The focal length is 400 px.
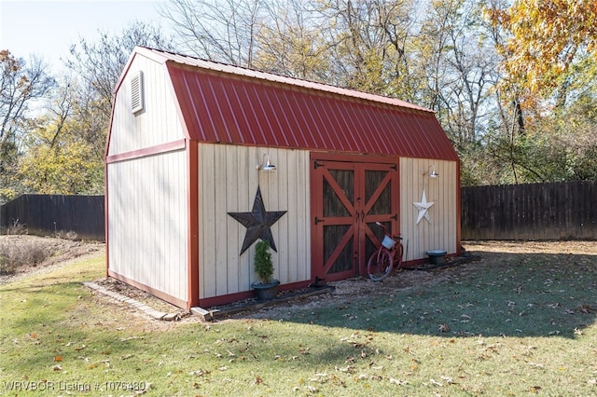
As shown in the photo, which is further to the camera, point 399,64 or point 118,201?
point 399,64

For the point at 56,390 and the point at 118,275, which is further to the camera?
the point at 118,275

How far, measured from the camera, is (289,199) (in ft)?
21.9

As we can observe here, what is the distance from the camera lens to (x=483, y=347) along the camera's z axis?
4047mm

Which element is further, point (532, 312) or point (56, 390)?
point (532, 312)

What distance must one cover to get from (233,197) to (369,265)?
3.11m

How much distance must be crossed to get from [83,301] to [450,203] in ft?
25.8

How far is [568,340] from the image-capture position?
163 inches

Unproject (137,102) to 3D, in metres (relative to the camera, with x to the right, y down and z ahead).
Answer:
(-2.78, -1.67, 6.94)

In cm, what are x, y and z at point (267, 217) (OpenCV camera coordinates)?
(-49, 30, 634)

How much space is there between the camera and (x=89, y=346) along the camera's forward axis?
4.36 meters

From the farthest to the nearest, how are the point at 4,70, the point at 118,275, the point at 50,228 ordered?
the point at 4,70 > the point at 50,228 > the point at 118,275

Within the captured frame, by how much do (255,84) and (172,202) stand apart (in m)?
2.45

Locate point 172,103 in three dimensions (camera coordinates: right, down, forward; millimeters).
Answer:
(-1888, -1414, 6004)

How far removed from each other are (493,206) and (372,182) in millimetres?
6803

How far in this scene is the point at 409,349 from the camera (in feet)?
13.3

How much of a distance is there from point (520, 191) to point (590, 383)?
10444 mm

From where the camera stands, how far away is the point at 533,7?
6965 millimetres

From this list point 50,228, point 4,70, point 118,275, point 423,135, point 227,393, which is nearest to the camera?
point 227,393

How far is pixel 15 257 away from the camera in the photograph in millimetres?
10438

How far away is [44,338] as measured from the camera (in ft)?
15.1

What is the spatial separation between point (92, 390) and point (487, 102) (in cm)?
2110

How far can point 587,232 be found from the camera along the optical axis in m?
11.7
